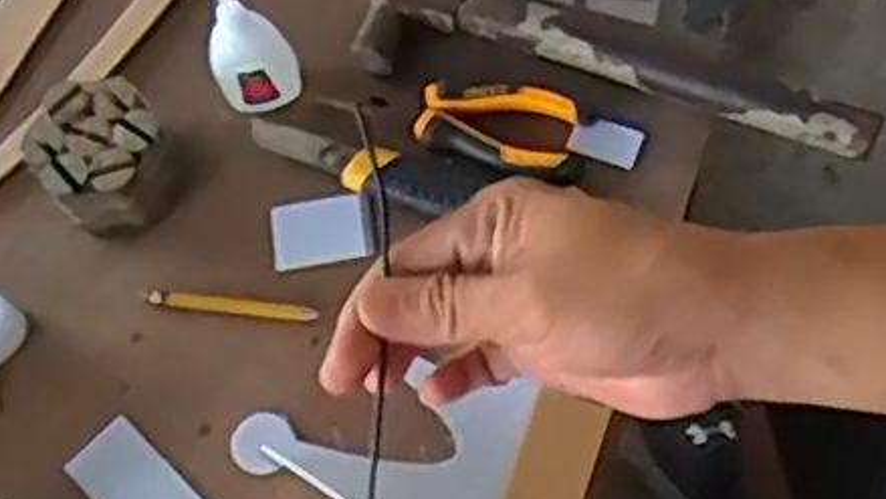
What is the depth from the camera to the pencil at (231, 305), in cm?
62.4
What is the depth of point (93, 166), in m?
0.611
